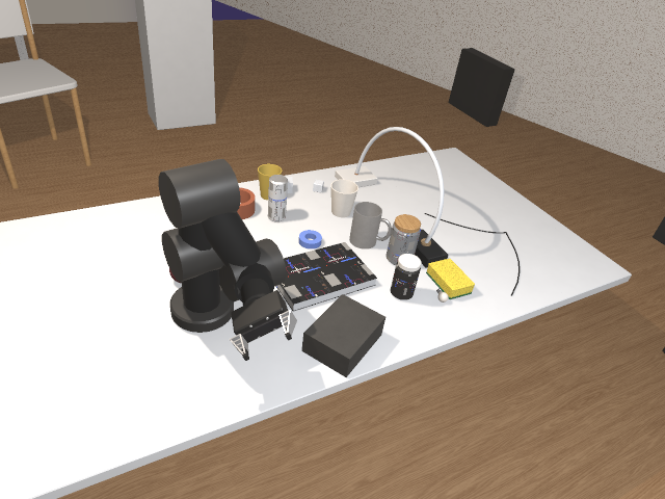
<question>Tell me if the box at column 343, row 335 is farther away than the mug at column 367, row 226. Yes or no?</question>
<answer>no</answer>
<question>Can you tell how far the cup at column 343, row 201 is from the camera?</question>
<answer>151.5 cm</answer>
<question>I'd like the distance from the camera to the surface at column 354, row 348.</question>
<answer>107.4 cm</answer>
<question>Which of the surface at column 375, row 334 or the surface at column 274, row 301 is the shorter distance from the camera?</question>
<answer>the surface at column 274, row 301</answer>
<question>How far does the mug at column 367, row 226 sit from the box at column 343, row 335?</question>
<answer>39.6 cm</answer>
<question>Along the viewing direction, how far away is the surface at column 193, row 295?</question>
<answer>111.0 cm</answer>
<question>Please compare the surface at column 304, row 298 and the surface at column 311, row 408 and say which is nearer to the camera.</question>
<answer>the surface at column 304, row 298</answer>
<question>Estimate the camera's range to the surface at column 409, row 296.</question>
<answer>129.1 cm</answer>
